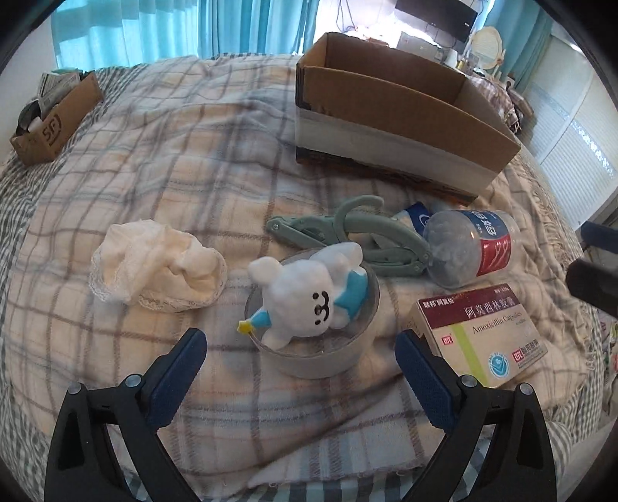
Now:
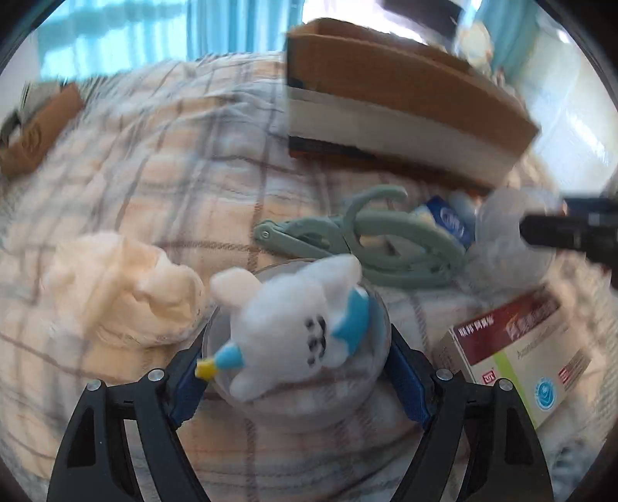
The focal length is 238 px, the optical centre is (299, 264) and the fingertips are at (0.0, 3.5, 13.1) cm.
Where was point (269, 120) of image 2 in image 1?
[281, 128]
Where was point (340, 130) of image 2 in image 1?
[340, 145]
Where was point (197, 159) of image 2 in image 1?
[220, 162]
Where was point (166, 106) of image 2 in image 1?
[189, 109]
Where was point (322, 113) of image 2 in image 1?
[325, 130]
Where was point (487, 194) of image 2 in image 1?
[466, 201]
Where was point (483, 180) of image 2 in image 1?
[463, 190]
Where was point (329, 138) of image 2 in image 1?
[330, 151]
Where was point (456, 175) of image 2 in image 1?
[440, 185]
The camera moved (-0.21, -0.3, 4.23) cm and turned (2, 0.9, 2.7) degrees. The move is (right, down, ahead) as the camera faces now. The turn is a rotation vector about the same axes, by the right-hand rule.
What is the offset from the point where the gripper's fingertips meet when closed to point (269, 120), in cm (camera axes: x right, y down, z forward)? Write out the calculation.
Same point in image 1: (281, 128)
Lens distortion: too large to triangulate
Depth ≈ 20.0 cm
Right of the camera ≈ -2.9 cm
Down from the camera ≈ -14.0 cm
Offset = (right, down, depth) − fingertips = (-2.9, -14.0, 20.0) − (0.0, 3.5, 13.1) = (-2.9, -17.5, 6.9) cm
Between the fingers? no
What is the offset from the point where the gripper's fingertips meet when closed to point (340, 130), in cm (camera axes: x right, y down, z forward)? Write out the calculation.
Same point in image 1: (340, 145)
Lens distortion: too large to triangulate
Depth ≈ 15.1 cm
Right of the camera ≈ 2.9 cm
Down from the camera ≈ -9.7 cm
Offset = (right, down, depth) − fingertips = (2.9, -9.7, 15.1) − (0.0, 3.5, 13.1) = (2.9, -13.2, 2.0) cm
Between the fingers? no
